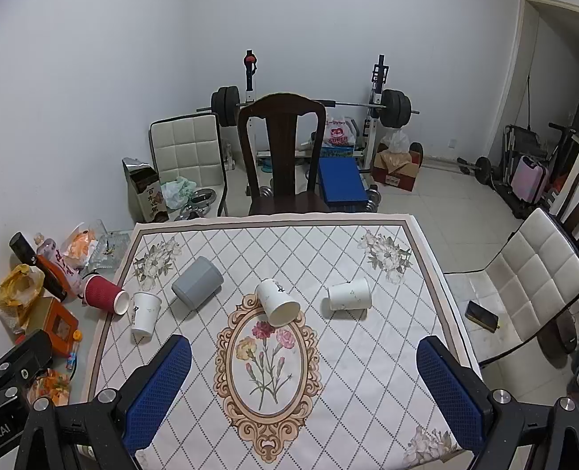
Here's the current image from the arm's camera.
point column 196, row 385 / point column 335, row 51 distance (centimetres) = 233.8
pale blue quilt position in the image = not found
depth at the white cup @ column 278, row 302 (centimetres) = 53.3
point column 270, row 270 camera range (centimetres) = 68.0
